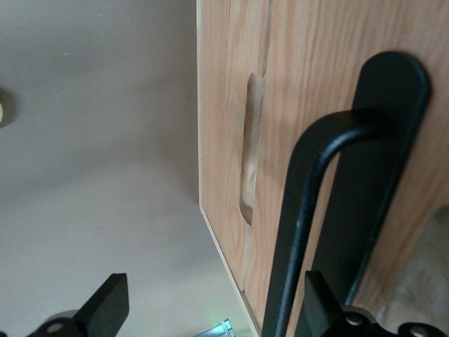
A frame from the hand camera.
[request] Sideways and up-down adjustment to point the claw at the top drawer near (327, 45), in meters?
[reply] right by 0.053m, then up by 0.110m
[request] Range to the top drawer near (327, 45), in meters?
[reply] approximately 0.135m
